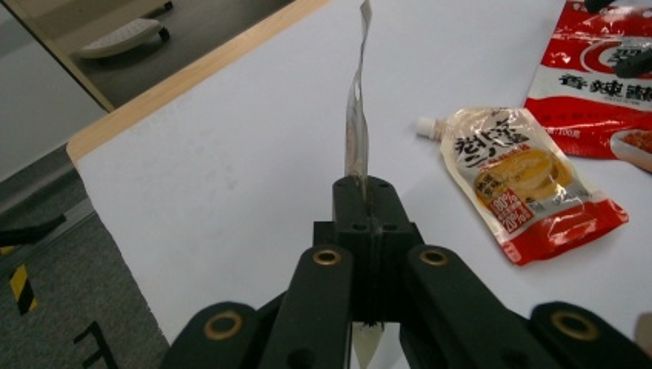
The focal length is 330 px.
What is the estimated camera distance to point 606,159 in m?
0.293

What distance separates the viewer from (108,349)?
902mm

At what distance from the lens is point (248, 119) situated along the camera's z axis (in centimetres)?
39.7

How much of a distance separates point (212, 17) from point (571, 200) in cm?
196.5

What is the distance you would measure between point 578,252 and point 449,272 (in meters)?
0.251

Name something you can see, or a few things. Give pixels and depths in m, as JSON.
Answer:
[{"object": "spouted pouch", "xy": [522, 180], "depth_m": 0.269}]

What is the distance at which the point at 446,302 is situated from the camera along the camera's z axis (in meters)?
0.059

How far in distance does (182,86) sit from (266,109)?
0.556ft

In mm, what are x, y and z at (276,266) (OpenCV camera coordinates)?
(-43, 70, 285)

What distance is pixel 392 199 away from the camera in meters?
0.100

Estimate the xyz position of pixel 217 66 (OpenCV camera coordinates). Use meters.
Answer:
(-0.163, -0.177, 0.499)

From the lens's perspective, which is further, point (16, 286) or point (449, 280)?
point (16, 286)

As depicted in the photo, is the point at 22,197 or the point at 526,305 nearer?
the point at 526,305

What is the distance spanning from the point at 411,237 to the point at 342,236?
17 mm

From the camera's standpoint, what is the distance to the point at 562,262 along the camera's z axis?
24.9 cm

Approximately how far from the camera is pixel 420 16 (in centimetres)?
46.0

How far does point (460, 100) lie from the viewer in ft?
1.182

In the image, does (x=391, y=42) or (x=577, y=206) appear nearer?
(x=577, y=206)
